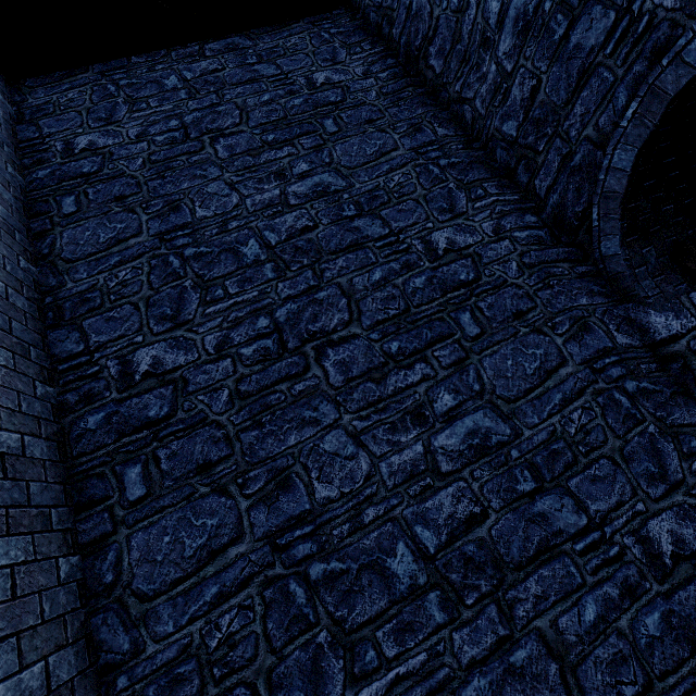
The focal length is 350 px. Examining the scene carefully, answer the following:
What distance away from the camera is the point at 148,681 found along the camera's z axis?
8.05 ft

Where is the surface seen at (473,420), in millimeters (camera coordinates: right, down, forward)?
(1189, 684, 3293)

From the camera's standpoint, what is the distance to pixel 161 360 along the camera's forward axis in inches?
135

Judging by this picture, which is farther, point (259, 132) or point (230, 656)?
point (259, 132)

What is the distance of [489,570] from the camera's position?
110 inches

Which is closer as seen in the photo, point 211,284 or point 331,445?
point 331,445

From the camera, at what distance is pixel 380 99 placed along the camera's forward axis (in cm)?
523

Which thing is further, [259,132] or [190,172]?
[259,132]

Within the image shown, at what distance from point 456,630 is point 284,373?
8.21ft

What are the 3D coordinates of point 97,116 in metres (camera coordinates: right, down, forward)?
(-3.52, -3.25, 4.89)

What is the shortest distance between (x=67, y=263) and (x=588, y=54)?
5.74m

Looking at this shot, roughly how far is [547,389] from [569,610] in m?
1.80

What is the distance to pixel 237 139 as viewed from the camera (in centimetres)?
478

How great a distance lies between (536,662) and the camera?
257 centimetres

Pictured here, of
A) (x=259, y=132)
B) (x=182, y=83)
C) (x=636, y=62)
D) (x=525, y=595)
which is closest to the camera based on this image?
(x=525, y=595)

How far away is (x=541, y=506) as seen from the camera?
3004mm

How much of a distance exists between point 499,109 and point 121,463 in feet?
19.1

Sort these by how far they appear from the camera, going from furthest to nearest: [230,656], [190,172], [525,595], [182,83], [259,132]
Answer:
[182,83], [259,132], [190,172], [525,595], [230,656]

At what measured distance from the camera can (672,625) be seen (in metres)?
2.69

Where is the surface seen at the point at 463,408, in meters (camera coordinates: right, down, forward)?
(1.11, 0.58, 3.34)

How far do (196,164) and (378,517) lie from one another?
4.73m

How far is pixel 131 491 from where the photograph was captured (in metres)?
2.95

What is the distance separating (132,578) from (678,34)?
19.6ft
